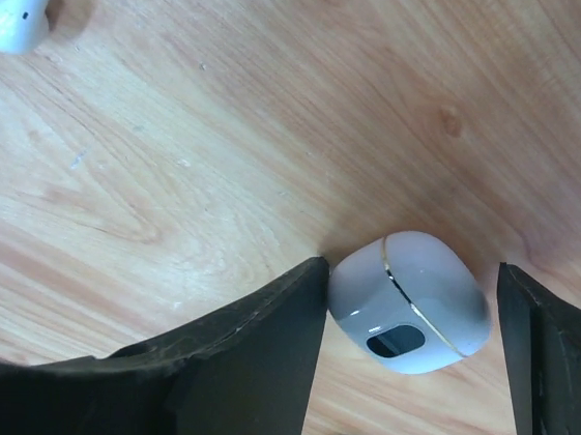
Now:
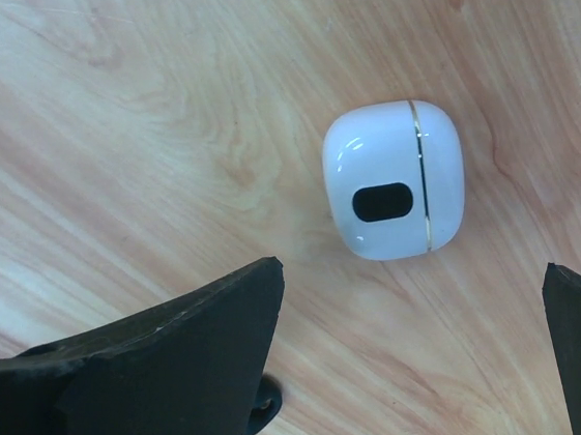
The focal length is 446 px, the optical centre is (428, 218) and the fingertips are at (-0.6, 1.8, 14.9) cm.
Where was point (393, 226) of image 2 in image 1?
[416, 356]
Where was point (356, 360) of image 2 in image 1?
[426, 425]
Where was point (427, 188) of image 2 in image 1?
[430, 319]
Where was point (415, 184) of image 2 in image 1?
[417, 321]
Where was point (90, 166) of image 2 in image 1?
[167, 310]
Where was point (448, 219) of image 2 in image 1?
[470, 335]
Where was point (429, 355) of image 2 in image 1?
[494, 418]
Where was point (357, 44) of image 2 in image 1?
[359, 187]
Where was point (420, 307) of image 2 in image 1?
[476, 382]
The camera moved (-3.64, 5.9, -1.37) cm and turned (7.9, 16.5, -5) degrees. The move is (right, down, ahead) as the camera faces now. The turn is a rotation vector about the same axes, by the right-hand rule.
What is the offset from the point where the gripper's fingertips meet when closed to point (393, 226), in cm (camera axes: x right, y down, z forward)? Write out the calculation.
Match in image 1: (416, 356)
Lens distortion: small
Corrected for the turn = (416, 356) rotated by (-7.9, -16.5, 5) degrees = (261, 430)
Disparity in y = 430 - 226 = 204 px
Pixels from centre = 430 - 218 = 212 px
Depth = (focal length · move down - pixels from centre · move ahead) / disparity = (446 · 5.9 - 212 · (-1.37)) / 204 = (2631.4 - (-290.44)) / 204 = 2921.84 / 204 = 14.3 cm
Right of the camera = (x - centre x) · depth / focal length = (393 - 428) · 14.3 / 446 = -1.1 cm
Down from the camera = (y - centre y) · depth / focal length = (226 - 218) · 14.3 / 446 = 0.3 cm
Offset = (right, down, depth) - fingertips = (-1.1, 0.3, 14.3) - (-0.6, 1.8, 14.9) = (-0.5, -1.5, -0.6) cm
Would the fingertips close on that exact spot? maybe
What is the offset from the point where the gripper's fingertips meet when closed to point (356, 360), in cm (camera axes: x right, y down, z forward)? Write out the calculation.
Match in image 1: (426, 425)
Lens distortion: small
Corrected for the turn = (426, 425) rotated by (-7.9, -16.5, 5) degrees = (264, 512)
Disparity in y = 512 - 360 = 152 px
Pixels from centre = 512 - 218 = 294 px
Depth = (focal length · move down - pixels from centre · move ahead) / disparity = (446 · 5.9 - 294 · (-1.37)) / 152 = (2631.4 - (-402.78)) / 152 = 3034.18 / 152 = 20.0 cm
Right of the camera = (x - centre x) · depth / focal length = (356 - 428) · 20.0 / 446 = -3.2 cm
Down from the camera = (y - centre y) · depth / focal length = (360 - 218) · 20.0 / 446 = 6.4 cm
Offset = (right, down, depth) - fingertips = (-3.2, 6.4, 20.0) - (-0.6, 1.8, 14.9) = (-2.6, 4.6, 5.1) cm
Would the fingertips close on that exact spot? no
